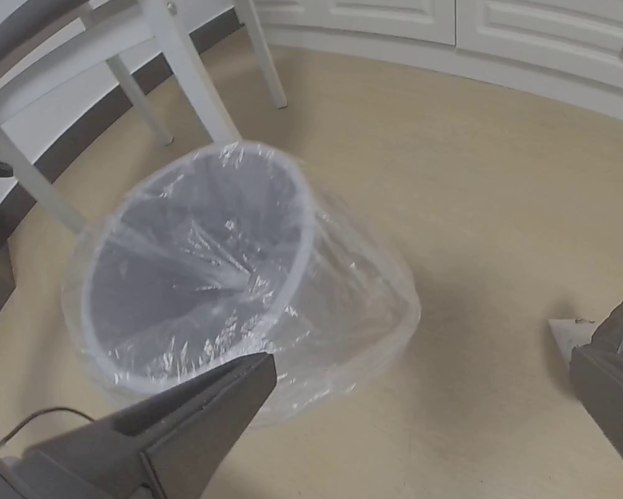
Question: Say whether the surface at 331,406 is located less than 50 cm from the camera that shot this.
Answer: yes

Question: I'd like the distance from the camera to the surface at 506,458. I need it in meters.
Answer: 0.29

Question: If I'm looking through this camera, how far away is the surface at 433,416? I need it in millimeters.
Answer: 347

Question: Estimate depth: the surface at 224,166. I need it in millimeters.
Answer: 313

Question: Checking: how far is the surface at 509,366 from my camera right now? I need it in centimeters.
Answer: 34

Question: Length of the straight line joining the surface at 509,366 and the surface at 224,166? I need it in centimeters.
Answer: 39

